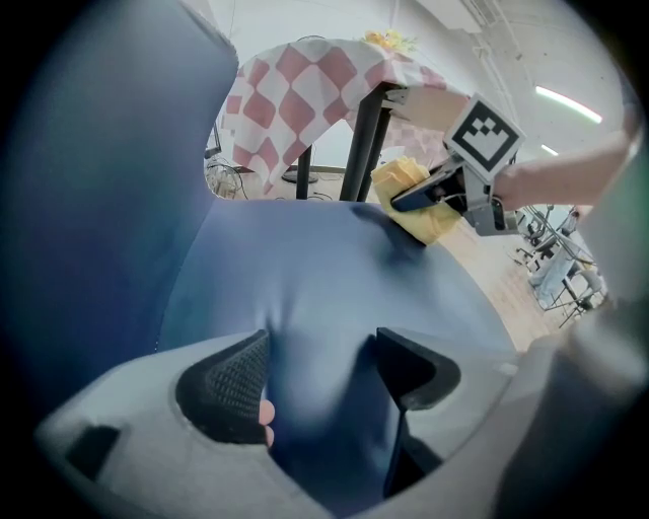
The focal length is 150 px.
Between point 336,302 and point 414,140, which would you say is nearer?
point 336,302

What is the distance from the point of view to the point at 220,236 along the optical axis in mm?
162

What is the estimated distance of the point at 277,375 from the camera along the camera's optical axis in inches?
3.36

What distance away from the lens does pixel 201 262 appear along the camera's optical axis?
0.437ft

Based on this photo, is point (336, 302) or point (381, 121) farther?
point (381, 121)

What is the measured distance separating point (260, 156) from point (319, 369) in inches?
19.13

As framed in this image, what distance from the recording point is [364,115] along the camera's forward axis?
0.41 meters

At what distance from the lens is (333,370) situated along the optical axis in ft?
0.31

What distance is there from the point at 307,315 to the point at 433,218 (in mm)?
226

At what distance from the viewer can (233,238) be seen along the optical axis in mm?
164

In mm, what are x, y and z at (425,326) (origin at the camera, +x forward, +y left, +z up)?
(127, -99, -71)

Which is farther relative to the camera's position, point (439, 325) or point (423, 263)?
point (423, 263)

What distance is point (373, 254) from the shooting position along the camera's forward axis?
7.42 inches

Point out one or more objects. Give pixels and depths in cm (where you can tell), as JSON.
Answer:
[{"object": "blue fabric", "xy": [325, 265], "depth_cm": 16.3}, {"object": "cloth", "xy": [438, 224], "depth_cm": 20.4}, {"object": "red-and-white checked cover", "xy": [305, 92]}]

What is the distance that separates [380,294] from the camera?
14.7 centimetres

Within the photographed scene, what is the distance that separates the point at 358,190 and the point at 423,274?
0.51 metres

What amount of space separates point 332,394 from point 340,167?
2287mm

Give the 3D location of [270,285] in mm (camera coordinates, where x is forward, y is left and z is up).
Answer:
(134, 50, -28)
